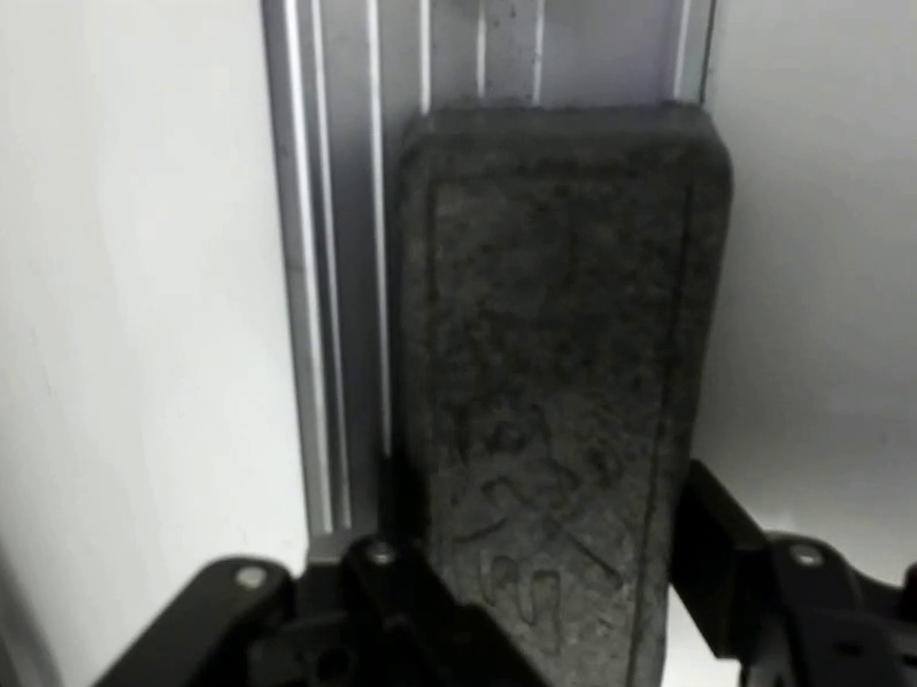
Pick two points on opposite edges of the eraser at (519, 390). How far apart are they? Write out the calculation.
Physical size ≈ 4.8 cm
Endpoints: (398, 375), (693, 413)
Size in pixels = √((693 - 398)² + (413 - 375)²) = 297 px
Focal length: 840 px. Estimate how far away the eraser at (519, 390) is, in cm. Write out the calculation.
Distance = focal length × physical size / size in pixels = 840 × 4.8 / 297 = 13.6 cm
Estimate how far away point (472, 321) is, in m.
0.13
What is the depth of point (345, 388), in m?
0.14
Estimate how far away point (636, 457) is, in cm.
14.0
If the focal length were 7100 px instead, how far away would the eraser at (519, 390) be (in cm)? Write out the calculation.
Distance = focal length × physical size / size in pixels = 7100 × 4.8 / 297 = 114.7 cm
